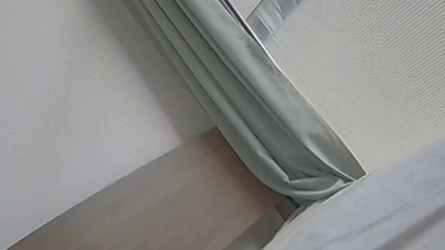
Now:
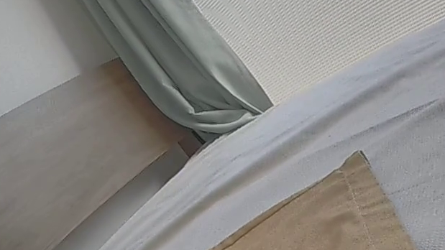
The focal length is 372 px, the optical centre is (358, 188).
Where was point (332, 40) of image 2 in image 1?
[420, 109]
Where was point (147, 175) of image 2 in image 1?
[245, 238]
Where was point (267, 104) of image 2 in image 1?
[359, 172]
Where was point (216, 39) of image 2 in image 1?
[307, 110]
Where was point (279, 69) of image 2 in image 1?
[369, 137]
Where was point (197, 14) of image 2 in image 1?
[289, 87]
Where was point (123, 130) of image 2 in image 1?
[222, 197]
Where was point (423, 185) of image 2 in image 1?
out of view
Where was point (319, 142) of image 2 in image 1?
out of view
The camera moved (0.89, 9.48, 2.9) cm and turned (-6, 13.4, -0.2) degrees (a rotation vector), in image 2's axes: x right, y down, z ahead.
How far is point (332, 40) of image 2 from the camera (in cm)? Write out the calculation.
Match in image 1: (420, 109)
Lens distortion: too large to triangulate
Estimated depth ≈ 117.9 cm
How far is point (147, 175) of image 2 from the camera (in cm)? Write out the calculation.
Match in image 1: (245, 238)
Lens distortion: too large to triangulate
Estimated depth ≈ 117.4 cm
